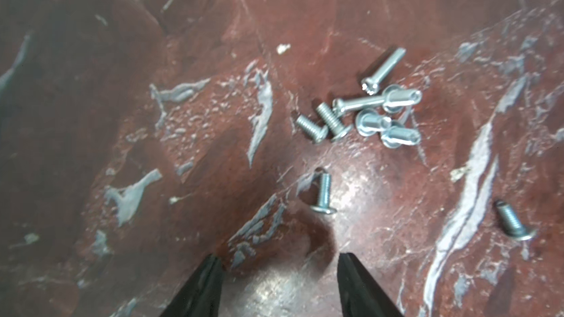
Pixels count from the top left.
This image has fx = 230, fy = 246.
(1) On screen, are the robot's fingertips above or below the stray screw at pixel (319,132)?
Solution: Below
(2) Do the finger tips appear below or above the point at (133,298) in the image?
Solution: Above
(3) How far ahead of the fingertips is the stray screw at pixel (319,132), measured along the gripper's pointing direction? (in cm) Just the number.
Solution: 2
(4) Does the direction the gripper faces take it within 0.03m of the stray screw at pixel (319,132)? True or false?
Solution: False
